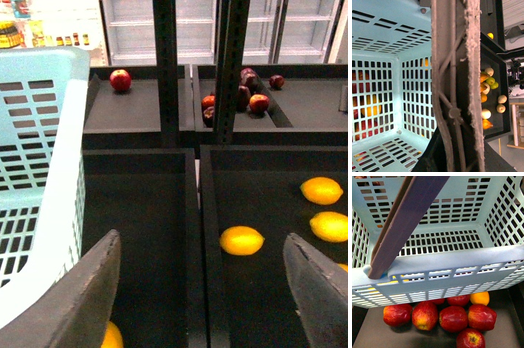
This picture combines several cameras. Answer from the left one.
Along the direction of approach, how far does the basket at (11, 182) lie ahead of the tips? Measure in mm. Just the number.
254
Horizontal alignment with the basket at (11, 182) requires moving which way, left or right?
left
